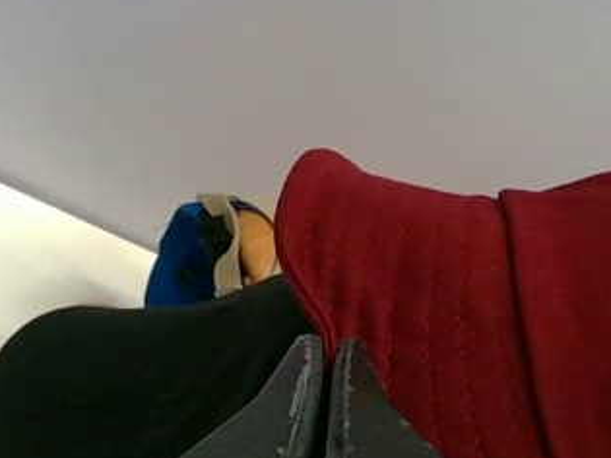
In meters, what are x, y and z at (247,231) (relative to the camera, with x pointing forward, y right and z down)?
(0.553, -0.041, 0.003)

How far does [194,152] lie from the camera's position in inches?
29.30

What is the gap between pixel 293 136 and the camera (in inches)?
29.95

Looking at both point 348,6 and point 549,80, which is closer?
point 348,6

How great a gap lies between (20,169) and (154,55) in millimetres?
172

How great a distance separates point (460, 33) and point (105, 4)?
311 mm

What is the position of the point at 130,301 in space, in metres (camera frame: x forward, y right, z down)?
(0.764, -0.171, 0.072)

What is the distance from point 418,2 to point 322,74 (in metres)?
0.106

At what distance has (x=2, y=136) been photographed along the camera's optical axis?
0.670 meters

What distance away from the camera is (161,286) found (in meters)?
0.670

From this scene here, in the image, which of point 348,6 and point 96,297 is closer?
point 348,6

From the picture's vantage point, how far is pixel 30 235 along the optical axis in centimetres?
69.8

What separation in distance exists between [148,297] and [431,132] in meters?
0.337

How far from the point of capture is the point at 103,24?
605 mm

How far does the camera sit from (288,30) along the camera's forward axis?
65.1 cm

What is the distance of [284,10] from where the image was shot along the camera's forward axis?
2.084 feet

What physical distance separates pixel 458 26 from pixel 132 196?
354 millimetres

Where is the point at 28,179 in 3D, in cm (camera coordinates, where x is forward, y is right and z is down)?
(71.7, -25.2, -4.4)

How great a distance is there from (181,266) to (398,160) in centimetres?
30.4

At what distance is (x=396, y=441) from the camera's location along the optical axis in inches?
3.54
